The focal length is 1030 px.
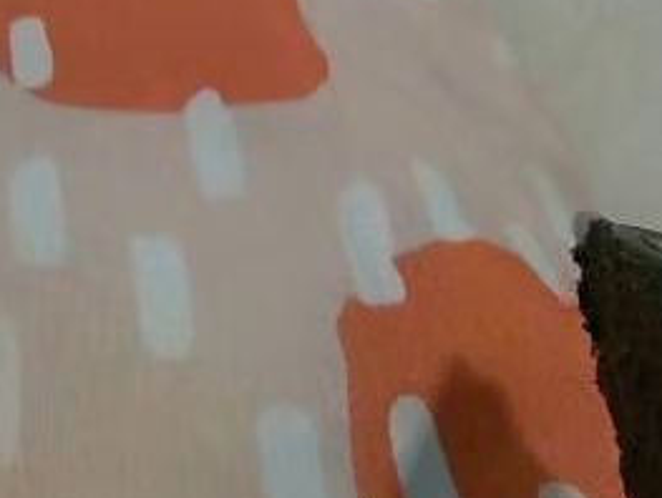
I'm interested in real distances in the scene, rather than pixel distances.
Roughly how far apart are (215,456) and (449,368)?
25mm

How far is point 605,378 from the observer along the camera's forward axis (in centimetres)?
11.4

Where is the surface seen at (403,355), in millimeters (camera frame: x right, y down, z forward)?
(8, 11, 110)

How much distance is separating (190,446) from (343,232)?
0.031 m

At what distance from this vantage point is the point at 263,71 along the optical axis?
0.137 metres

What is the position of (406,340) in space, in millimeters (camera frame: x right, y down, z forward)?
(8, 10, 111)

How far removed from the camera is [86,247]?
112 millimetres

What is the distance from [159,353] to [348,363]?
0.066ft

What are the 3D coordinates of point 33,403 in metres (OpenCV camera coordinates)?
(-0.029, 0.015, 0.098)

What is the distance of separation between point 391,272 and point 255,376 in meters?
0.019

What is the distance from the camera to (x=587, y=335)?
114mm

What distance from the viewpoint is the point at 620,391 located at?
11.0 centimetres

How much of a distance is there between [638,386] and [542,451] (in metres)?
0.012

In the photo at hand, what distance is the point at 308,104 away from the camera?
0.430 feet

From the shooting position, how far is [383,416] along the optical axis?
0.108 m

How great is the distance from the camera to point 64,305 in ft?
0.350

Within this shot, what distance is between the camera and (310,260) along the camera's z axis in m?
0.119
